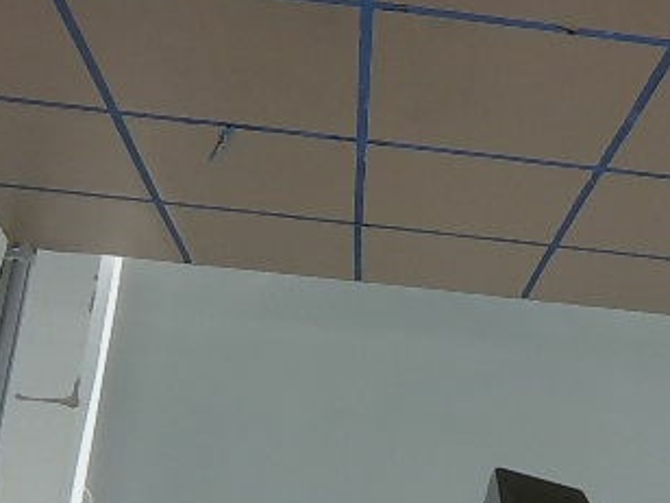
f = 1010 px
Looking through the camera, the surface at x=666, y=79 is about 2.7 feet away.
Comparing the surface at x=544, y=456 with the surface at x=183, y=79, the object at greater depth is the surface at x=544, y=456.
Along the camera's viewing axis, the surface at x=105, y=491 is 8.0 feet out.
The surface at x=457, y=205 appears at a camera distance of 3.7 feet.
